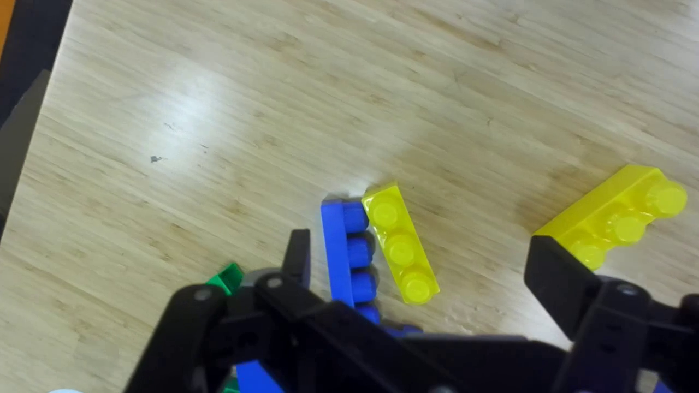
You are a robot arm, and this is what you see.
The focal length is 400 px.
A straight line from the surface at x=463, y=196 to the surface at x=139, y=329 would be 14 inches long.
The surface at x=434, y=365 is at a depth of 3 inches.
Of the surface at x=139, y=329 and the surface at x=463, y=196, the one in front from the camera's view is the surface at x=463, y=196.
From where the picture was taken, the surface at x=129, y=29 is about 14 inches away.
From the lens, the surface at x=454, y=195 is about 14 inches away.
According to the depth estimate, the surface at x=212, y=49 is 14 inches from the camera.
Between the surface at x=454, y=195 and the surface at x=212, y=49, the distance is 10 inches.
